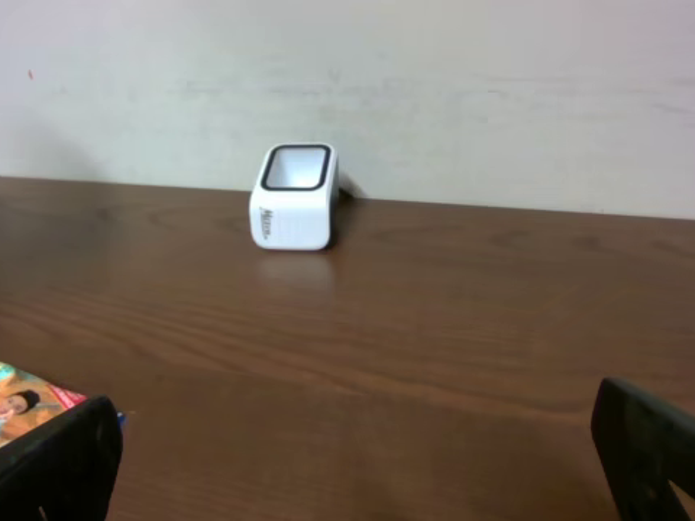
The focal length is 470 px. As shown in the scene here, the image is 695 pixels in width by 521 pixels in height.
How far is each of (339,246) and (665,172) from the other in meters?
0.371

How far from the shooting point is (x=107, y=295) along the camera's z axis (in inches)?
17.93

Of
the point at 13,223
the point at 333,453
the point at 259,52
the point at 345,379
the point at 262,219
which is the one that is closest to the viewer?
the point at 333,453

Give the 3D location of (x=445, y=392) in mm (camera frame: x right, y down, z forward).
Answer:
(68, 92, 327)

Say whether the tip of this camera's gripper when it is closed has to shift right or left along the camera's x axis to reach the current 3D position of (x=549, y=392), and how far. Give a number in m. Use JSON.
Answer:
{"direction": "right", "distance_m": 0.140}

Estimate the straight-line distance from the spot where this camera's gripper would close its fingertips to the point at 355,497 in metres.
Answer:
0.196

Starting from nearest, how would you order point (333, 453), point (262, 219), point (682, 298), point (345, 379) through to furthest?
point (333, 453), point (345, 379), point (682, 298), point (262, 219)

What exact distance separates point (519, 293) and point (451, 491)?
0.705 feet

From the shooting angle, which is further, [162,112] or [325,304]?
[162,112]

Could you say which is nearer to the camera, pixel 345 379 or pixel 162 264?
pixel 345 379

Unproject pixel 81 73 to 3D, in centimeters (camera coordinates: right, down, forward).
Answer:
(-37.6, -26.6, 65.7)

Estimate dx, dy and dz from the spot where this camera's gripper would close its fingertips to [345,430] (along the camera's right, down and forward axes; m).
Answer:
(-0.001, 0.076, 0.209)

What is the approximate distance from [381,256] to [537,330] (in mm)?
176

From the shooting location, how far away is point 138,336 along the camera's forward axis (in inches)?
15.71

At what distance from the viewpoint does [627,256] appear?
0.470 metres

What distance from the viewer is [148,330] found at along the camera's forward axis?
1.327 feet

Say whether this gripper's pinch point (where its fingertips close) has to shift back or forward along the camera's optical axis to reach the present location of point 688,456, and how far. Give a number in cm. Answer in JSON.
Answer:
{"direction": "back", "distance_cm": 2.5}

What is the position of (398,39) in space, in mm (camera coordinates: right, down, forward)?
(58, -248, 526)

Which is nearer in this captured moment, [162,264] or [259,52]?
[162,264]

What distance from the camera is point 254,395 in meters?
0.335

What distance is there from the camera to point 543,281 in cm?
44.1

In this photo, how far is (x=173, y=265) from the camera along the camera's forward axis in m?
0.501

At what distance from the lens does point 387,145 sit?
0.589m

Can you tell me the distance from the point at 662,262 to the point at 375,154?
336 millimetres

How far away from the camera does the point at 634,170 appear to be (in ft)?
1.724

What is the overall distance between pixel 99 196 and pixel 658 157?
734 mm

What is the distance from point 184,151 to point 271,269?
0.298 metres
